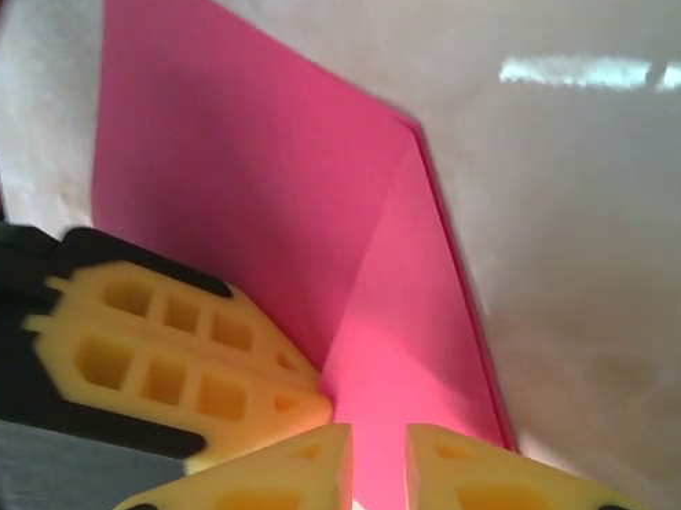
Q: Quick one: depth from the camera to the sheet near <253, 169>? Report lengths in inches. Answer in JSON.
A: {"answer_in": 4.7}
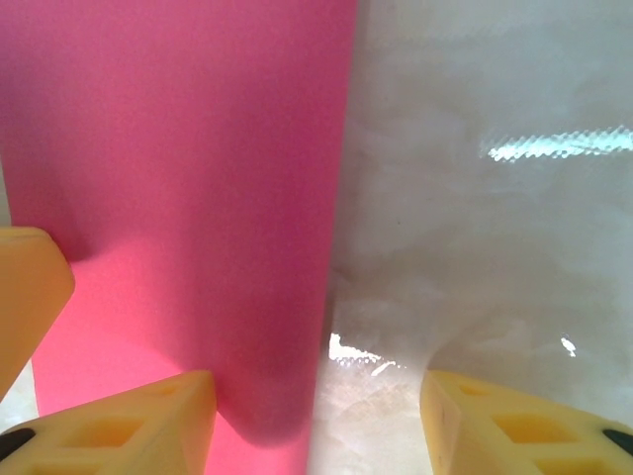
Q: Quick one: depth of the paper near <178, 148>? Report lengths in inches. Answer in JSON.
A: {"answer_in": 3.3}
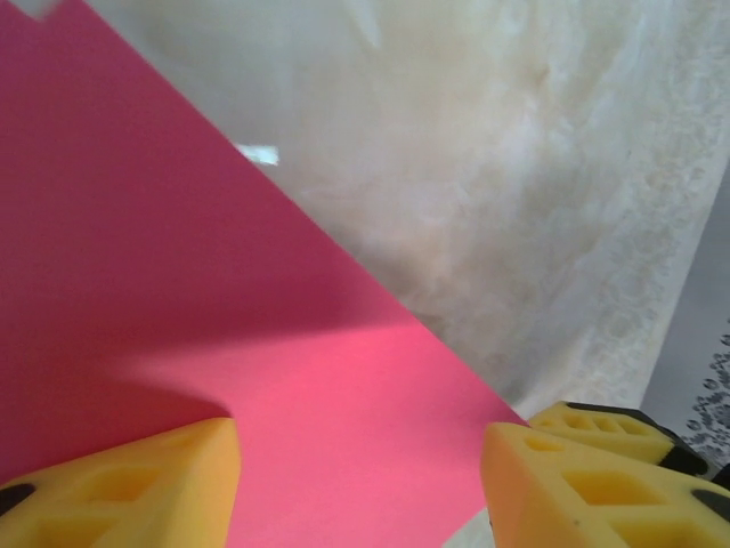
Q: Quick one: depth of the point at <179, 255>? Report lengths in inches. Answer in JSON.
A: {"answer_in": 2.7}
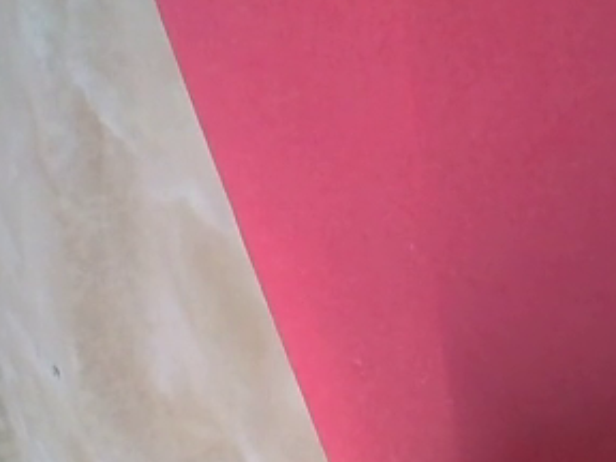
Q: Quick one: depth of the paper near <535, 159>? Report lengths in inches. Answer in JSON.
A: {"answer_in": 2.5}
